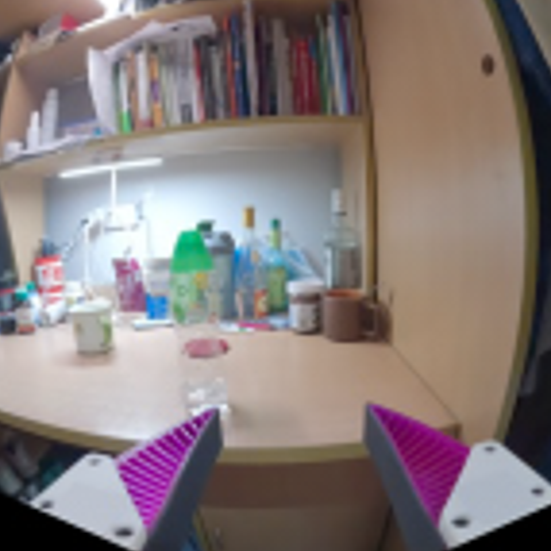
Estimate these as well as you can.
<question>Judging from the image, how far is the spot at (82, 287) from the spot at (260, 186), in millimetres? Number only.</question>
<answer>632</answer>
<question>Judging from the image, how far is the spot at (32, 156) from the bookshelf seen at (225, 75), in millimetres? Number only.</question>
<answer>488</answer>
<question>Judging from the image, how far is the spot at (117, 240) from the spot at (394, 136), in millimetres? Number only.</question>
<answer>924</answer>
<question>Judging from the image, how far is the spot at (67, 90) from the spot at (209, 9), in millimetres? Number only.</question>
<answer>710</answer>
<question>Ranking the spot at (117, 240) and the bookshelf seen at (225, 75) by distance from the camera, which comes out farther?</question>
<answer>spot at (117, 240)</answer>
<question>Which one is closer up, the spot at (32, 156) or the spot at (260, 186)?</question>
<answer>spot at (32, 156)</answer>
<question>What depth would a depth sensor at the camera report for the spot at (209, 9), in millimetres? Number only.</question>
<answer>624</answer>
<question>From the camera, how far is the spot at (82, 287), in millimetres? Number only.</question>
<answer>894</answer>
